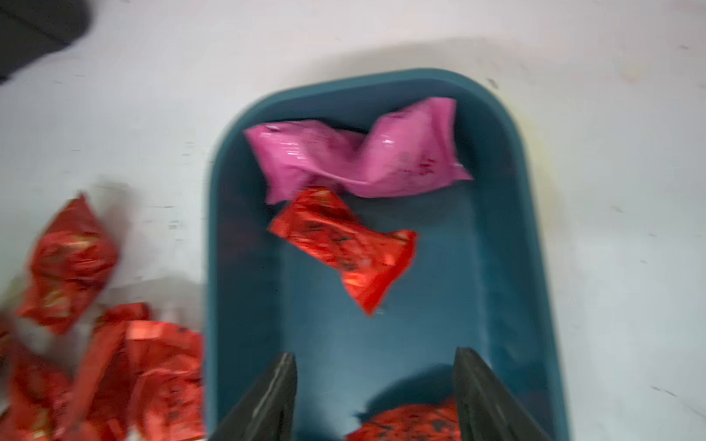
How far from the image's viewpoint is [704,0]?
18.2 cm

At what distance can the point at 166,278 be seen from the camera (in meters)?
0.24

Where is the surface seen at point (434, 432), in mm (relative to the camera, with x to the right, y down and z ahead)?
(46, 110, 167)

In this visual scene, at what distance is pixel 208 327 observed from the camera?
0.544 feet

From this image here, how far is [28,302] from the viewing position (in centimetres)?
21.9

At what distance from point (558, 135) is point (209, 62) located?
28.5cm

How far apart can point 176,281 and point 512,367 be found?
24.5cm

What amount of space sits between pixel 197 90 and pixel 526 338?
296mm

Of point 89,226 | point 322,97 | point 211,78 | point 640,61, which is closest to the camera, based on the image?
point 322,97

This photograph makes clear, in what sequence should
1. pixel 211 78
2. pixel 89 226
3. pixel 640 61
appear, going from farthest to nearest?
pixel 211 78, pixel 89 226, pixel 640 61

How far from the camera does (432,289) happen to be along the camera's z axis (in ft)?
0.66

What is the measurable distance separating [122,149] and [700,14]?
0.46m

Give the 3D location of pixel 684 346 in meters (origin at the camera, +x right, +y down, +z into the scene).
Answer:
(0.207, 0.073, 0.172)

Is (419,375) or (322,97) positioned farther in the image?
(419,375)

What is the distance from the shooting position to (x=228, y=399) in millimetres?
170

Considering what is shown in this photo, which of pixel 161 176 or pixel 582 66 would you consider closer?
pixel 582 66

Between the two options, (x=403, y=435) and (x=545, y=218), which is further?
(x=545, y=218)

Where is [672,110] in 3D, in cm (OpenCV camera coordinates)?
(22.0, -7.0, 18.1)

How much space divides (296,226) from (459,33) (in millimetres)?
184

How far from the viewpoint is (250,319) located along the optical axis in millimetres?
192

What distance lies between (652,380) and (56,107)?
50.5 centimetres

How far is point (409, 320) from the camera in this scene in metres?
0.20

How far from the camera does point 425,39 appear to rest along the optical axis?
0.717ft
